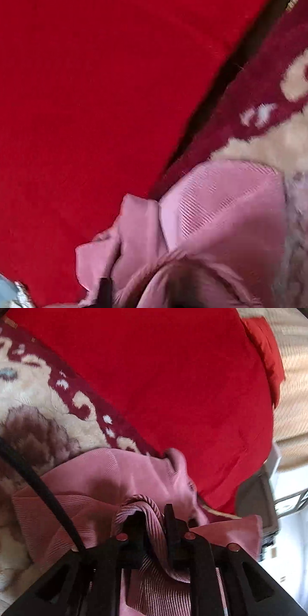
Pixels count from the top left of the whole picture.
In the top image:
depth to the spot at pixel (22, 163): 45.3 cm
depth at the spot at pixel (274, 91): 17.2 cm
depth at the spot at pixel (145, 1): 23.4 cm
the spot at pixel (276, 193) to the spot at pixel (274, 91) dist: 7.6 cm
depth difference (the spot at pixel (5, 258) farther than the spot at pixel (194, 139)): 50.0 cm
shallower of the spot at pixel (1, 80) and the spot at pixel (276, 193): the spot at pixel (276, 193)
